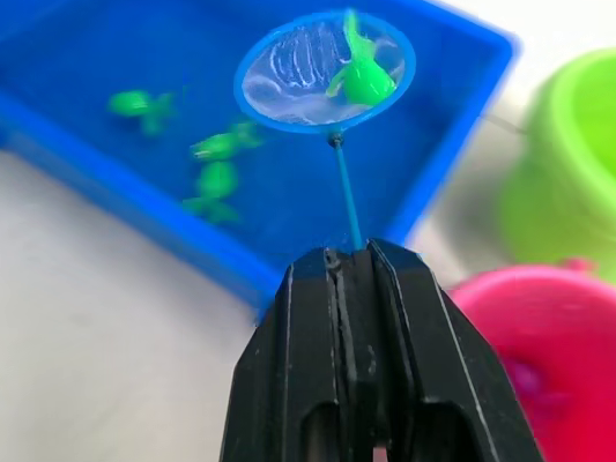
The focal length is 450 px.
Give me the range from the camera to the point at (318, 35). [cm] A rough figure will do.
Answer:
Depth: 21cm.
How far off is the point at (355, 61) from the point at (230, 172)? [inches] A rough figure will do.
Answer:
Approximately 4in.
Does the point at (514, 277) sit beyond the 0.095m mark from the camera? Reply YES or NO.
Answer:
YES
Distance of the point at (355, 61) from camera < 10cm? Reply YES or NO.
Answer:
NO
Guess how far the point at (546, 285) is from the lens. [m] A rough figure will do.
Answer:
The point at (546, 285) sits about 0.17m away.
